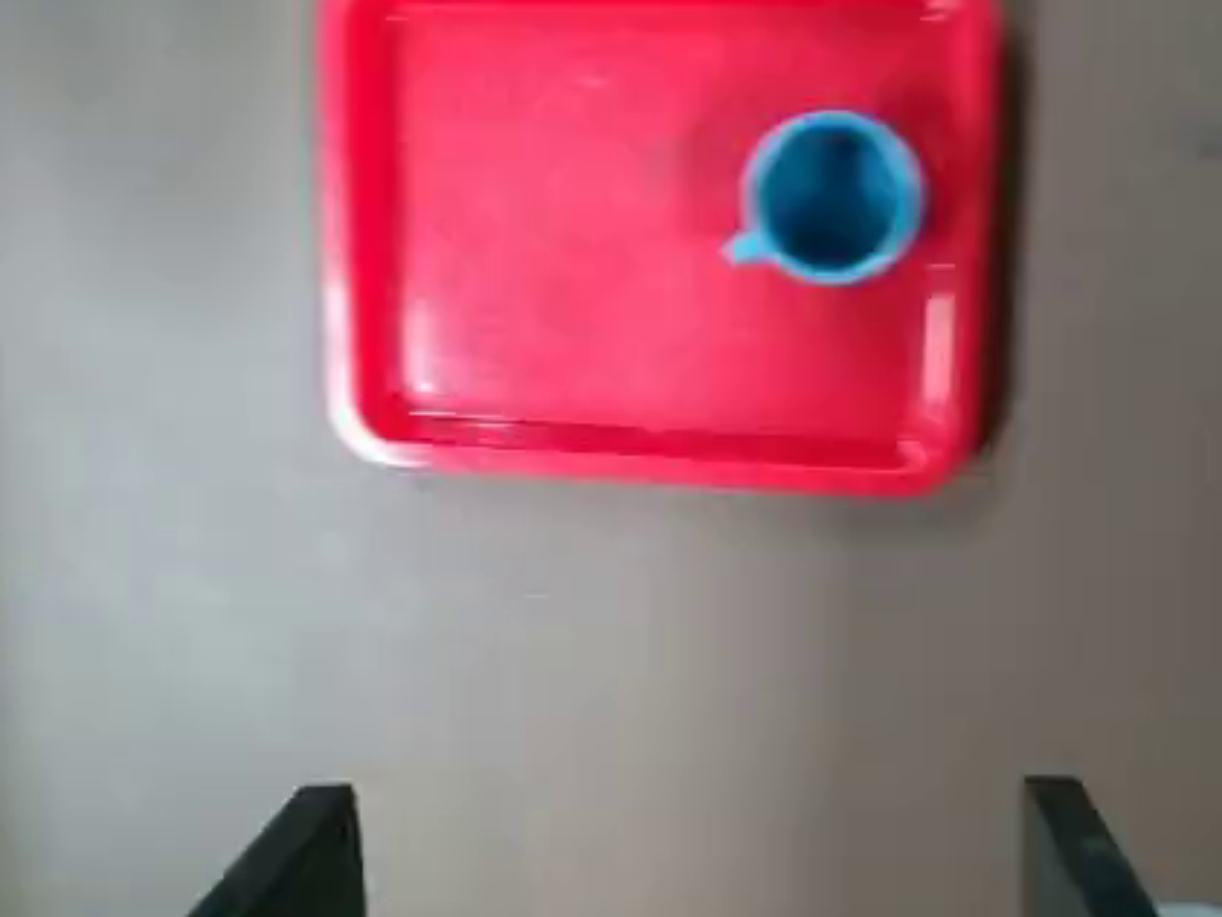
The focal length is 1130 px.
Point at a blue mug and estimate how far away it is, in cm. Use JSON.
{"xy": [831, 181], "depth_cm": 55.3}
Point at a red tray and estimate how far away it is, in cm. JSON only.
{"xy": [547, 114], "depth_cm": 58.3}
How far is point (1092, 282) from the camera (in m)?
0.567
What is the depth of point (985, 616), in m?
0.600
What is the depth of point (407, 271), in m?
0.604
